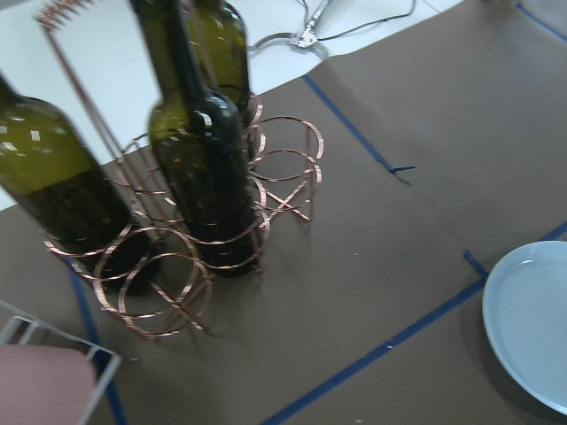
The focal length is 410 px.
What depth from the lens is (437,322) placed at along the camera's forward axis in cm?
44.4

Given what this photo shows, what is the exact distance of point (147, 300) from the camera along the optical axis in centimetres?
47.8

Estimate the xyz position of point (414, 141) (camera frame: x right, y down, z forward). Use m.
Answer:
(0.181, -0.102, 0.572)

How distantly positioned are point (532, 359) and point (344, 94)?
423 millimetres

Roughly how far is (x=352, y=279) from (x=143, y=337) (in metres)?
0.241

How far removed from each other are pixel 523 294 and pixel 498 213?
103mm

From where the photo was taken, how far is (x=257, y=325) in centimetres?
45.2

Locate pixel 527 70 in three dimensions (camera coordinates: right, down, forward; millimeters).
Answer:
(371, -221, 626)

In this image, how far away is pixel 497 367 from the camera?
1.366 ft

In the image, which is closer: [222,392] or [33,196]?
[33,196]

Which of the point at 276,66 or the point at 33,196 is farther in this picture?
the point at 276,66

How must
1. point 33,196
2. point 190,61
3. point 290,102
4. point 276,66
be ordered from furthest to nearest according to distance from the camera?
point 276,66 → point 290,102 → point 33,196 → point 190,61

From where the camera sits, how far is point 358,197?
531 millimetres

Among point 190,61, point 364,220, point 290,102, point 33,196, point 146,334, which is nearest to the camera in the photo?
point 190,61

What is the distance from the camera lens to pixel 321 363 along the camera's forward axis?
42.9cm

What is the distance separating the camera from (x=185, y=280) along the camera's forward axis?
0.488m

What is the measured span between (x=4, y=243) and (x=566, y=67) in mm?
840

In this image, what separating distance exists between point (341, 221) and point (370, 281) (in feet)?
0.276

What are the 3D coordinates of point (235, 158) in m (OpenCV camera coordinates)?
(-0.041, -0.047, 0.344)

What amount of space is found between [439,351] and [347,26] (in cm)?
56.6

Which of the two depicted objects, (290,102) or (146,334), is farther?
(290,102)

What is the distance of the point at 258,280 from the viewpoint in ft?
1.577

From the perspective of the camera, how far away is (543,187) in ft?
1.707
